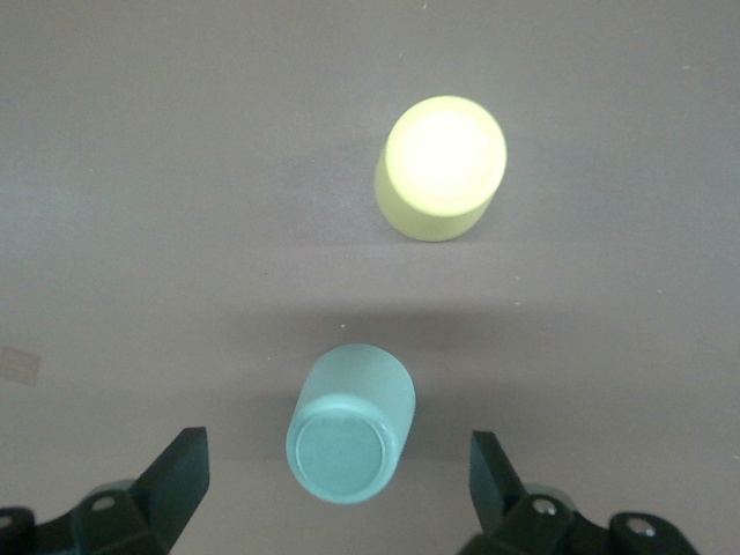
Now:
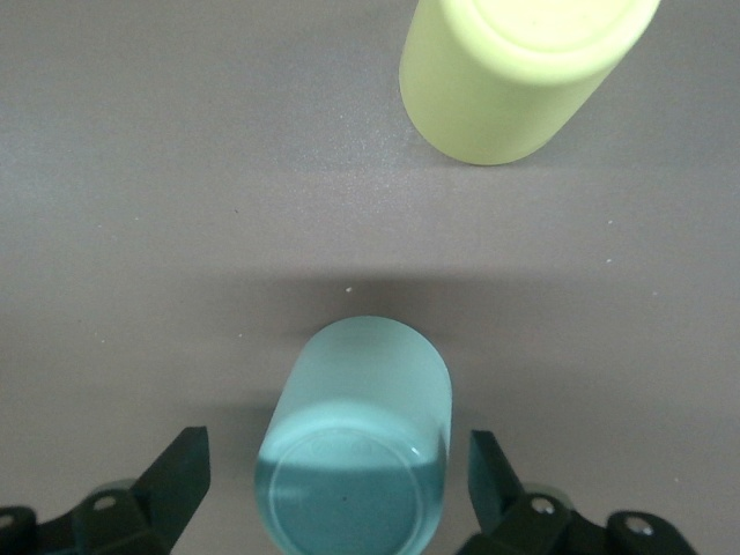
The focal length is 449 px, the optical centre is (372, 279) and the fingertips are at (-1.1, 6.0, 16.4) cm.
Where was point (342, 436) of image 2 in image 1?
[338, 415]
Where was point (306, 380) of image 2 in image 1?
[316, 384]
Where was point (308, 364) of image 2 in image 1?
[316, 374]
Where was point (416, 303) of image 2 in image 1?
[390, 334]
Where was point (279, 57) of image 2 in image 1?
[293, 172]
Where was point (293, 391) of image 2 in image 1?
[307, 390]
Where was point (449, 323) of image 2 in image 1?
[412, 346]
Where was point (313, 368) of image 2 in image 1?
[320, 376]
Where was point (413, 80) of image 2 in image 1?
[380, 195]
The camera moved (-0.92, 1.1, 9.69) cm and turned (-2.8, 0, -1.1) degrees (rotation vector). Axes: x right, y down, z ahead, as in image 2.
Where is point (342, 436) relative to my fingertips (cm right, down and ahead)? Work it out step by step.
Same point in image 1: (338, 415)
Lens distortion: small
Corrected for the turn = (338, 415) rotated by (2.8, 0, 1.1) degrees = (336, 391)
Shift in y = 391 − 436 = -45 px
Pixels from centre = 391 − 279 = 112 px
Depth = (focal length × move down − pixels from centre × move ahead) / shift = (449 × 1.1 − 112 × 9.69) / (-45) = (493.9 − 1085.28) / (-45) = -591.38 / (-45) = 13.1 cm
Right of the camera = (x − centre x) × depth / focal length = (342 − 372) × 13.1 / 449 = -0.9 cm
Down from the camera = (y − centre y) × depth / focal length = (436 − 279) × 13.1 / 449 = 4.6 cm
From the fingertips = (right, down, depth) − fingertips = (-0.9, 4.6, 13.1) − (-1.1, 6.0, 16.4) = (0.2, -1.4, -3.3) cm
Between the fingers? maybe
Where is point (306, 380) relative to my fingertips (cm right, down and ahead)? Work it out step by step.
Same point in image 1: (316, 384)
Lens distortion: small
Corrected for the turn = (316, 384) rotated by (2.8, 0, 1.1) degrees = (315, 360)
Shift in y = 360 − 380 = -20 px
Pixels from centre = 360 − 279 = 81 px
Depth = (focal length × move down − pixels from centre × move ahead) / shift = (449 × 1.1 − 81 × 9.69) / (-20) = (493.9 − 784.89) / (-20) = -290.99 / (-20) = 14.5 cm
Right of the camera = (x − centre x) × depth / focal length = (306 − 372) × 14.5 / 449 = -2.1 cm
Down from the camera = (y − centre y) × depth / focal length = (380 − 279) × 14.5 / 449 = 3.3 cm
From the fingertips = (right, down, depth) − fingertips = (-2.1, 3.3, 14.5) − (-1.1, 6.0, 16.4) = (-1.0, -2.7, -1.9) cm
Between the fingers? no
